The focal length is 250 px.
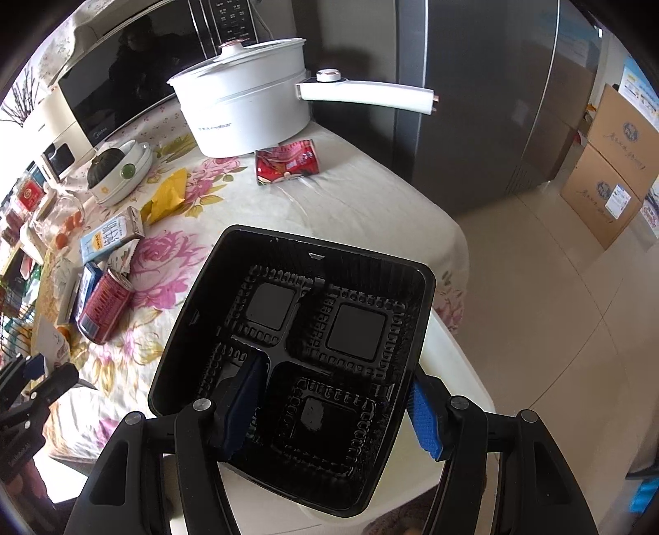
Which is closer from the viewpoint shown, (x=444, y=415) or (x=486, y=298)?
(x=444, y=415)

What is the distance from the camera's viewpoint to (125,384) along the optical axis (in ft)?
0.663

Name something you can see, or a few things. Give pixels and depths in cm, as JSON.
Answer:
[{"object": "tray", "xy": [363, 263], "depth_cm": 12.0}]

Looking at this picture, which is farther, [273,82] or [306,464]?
[273,82]

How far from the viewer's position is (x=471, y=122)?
347mm

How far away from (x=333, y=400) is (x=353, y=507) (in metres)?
0.055

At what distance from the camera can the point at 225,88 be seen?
24.0 centimetres

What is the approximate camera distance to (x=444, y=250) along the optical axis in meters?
0.243

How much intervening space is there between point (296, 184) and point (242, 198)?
0.244 feet

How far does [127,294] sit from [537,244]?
3.151 feet

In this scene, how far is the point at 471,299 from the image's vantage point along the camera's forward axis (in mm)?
530

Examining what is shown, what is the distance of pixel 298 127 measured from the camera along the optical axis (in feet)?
1.180

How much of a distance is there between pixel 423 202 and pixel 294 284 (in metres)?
0.211

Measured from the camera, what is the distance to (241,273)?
0.482ft

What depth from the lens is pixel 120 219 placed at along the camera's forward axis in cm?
26.1

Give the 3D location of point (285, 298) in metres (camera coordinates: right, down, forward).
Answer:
(-0.026, 0.005, 0.141)

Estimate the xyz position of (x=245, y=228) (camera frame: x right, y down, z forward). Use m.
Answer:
(-0.047, -0.034, 0.131)

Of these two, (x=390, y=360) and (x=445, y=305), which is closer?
(x=390, y=360)
